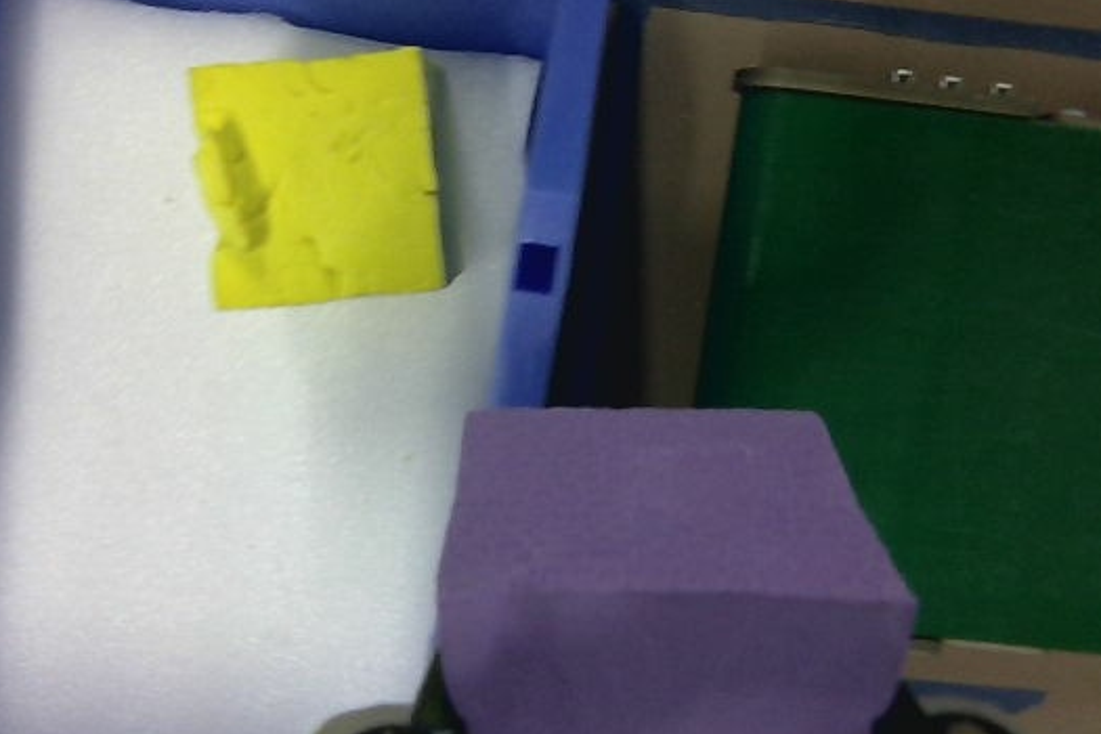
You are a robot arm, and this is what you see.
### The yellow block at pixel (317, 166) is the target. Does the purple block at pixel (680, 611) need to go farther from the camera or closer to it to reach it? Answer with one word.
farther

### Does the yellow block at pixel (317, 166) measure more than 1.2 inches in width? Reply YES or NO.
YES

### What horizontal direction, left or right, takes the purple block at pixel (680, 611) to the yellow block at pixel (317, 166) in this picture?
left

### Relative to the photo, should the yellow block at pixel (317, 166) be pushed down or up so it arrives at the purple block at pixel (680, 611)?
down

